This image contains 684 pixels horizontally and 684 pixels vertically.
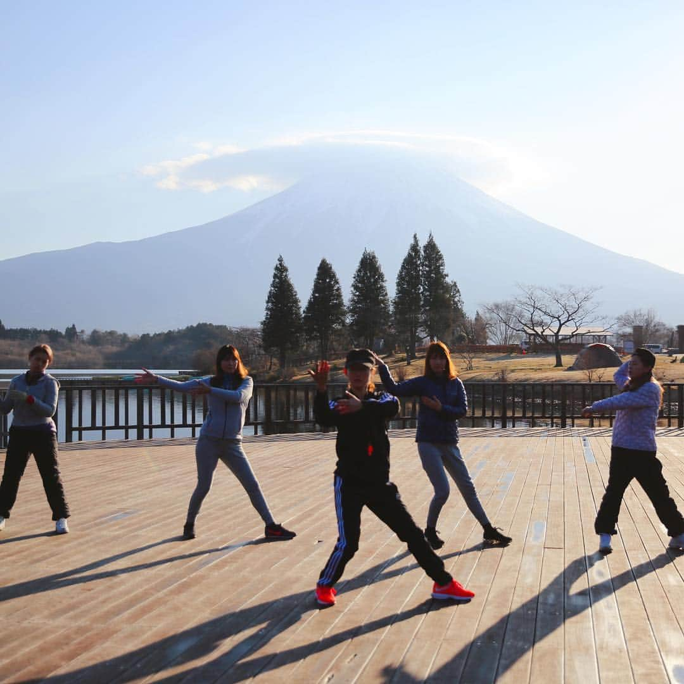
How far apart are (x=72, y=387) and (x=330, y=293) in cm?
6024

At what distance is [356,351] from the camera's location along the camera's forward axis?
452 centimetres

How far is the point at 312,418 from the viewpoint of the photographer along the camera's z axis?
18656mm

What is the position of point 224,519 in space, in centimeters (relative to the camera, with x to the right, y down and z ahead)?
(-101, 153, 710)

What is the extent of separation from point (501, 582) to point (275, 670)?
190 centimetres

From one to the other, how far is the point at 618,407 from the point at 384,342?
226ft

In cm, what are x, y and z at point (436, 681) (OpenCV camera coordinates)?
(40, 143, 347)

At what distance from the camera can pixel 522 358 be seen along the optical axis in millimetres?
66250

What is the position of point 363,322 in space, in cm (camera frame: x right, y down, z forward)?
(194, -171, 7312)

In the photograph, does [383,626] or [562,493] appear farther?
[562,493]

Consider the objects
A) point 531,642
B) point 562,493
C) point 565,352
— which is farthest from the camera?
point 565,352

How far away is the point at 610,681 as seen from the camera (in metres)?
3.47

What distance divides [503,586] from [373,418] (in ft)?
4.70

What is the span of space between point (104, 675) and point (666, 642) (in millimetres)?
2611

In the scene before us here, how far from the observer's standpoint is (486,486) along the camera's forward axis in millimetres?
8914

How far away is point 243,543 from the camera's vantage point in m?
6.18

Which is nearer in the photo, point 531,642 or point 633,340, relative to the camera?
point 531,642

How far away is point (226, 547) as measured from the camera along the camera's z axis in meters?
6.03

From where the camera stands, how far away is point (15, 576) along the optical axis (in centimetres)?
523

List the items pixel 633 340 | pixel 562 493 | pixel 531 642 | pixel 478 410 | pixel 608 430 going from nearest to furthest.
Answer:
pixel 531 642, pixel 562 493, pixel 608 430, pixel 478 410, pixel 633 340

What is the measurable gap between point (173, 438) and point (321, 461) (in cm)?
398

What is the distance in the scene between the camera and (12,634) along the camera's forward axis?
4105 millimetres
